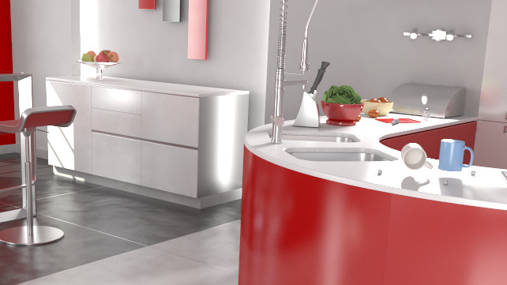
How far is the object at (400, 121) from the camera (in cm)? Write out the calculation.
Endpoints: (376, 120), (419, 120)
Physical size ~ 24.3 cm
Apparent size = 419 - 376 = 43 px
Focal length ~ 700 px
Depth = focal length * physical size / apparent size = 700 * 24.3 / 43 = 395.6 cm
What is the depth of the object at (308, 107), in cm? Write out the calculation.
Endpoints: (304, 91), (304, 126)
Physical size ~ 18.2 cm
Apparent size = 126 - 91 = 35 px
Depth = focal length * physical size / apparent size = 700 * 18.2 / 35 = 364.0 cm
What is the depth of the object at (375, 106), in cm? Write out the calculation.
Endpoints: (362, 107), (392, 107)
Physical size ~ 18.2 cm
Apparent size = 392 - 362 = 30 px
Depth = focal length * physical size / apparent size = 700 * 18.2 / 30 = 424.7 cm
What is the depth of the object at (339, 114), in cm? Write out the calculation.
Endpoints: (320, 105), (362, 108)
Physical size ~ 22.3 cm
Apparent size = sqrt((362 - 320)**2 + (108 - 105)**2) = 42 px
Depth = focal length * physical size / apparent size = 700 * 22.3 / 42 = 371.7 cm
